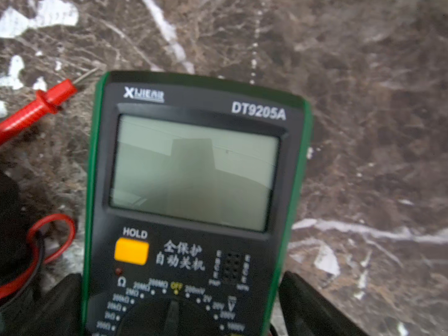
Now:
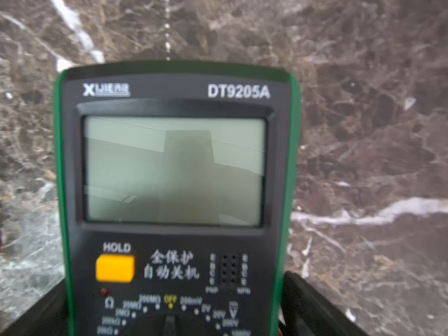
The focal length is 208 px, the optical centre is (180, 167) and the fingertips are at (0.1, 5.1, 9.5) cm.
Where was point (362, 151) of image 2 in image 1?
[428, 173]
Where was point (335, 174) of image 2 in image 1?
[399, 192]
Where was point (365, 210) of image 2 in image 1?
[426, 229]
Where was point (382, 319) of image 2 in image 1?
out of view
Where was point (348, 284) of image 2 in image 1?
[403, 298]
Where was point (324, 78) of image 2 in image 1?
[397, 102]
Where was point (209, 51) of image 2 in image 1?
[292, 70]
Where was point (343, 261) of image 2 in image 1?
[400, 275]
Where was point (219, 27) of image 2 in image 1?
[303, 49]
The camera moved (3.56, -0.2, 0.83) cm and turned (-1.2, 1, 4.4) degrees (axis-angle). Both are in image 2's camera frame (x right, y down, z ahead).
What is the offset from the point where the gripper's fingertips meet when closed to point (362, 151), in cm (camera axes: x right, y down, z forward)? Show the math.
In image 1: (428, 173)
Lens distortion: small
Corrected for the turn = (428, 173) rotated by (1.2, -1, -4.4) degrees = (419, 150)
Parallax in x = 419 - 362 = 57 px
Pixels from centre = 419 - 180 = 239 px
Depth = (focal length * move right - pixels from centre * move ahead) / parallax = (208 * 3.56 - 239 * 0.83) / 57 = (740.48 - 198.37) / 57 = 542.11 / 57 = 9.5 cm
Right of the camera = (x - centre x) * depth / focal length = (362 - 180) * 9.5 / 208 = 8.3 cm
Down from the camera = (y - centre y) * depth / focal length = (151 - 167) * 9.5 / 208 = -0.7 cm
Offset = (right, down, depth) - fingertips = (8.3, -0.7, 9.5) - (0.1, 5.1, 9.5) = (8.2, -5.8, 0.0) cm
Between the fingers? no
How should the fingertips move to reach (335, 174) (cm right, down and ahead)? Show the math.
In image 1: (399, 192)
Lens distortion: small
Corrected for the turn = (399, 192) rotated by (1.2, -1, -4.4) degrees = (392, 171)
Parallax in x = 392 - 335 = 57 px
Pixels from centre = 392 - 180 = 212 px
Depth = (focal length * move right - pixels from centre * move ahead) / parallax = (208 * 3.56 - 212 * 0.83) / 57 = (740.48 - 175.96) / 57 = 564.52 / 57 = 9.9 cm
Right of the camera = (x - centre x) * depth / focal length = (335 - 180) * 9.9 / 208 = 7.4 cm
Down from the camera = (y - centre y) * depth / focal length = (174 - 167) * 9.9 / 208 = 0.3 cm
Offset = (right, down, depth) - fingertips = (7.4, 0.3, 9.9) - (0.1, 5.1, 9.5) = (7.3, -4.8, 0.4) cm
Between the fingers? no
